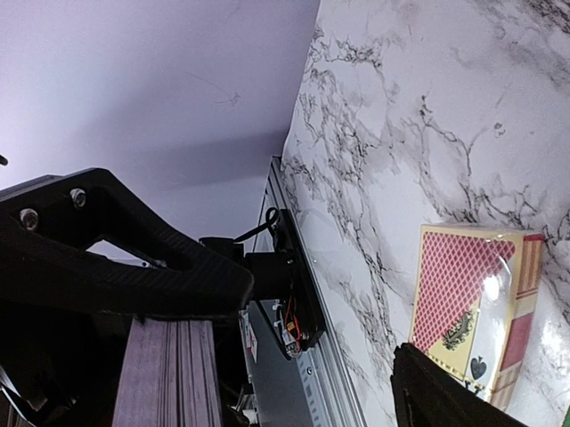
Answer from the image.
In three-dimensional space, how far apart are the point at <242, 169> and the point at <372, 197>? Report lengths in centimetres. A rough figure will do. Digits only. 34
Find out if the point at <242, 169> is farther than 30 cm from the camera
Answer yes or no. yes
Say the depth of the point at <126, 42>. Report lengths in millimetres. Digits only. 343
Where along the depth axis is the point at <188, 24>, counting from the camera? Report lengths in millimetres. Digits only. 352
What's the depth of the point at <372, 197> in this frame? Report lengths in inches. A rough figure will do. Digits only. 9
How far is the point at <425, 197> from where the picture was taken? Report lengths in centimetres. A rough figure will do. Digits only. 18
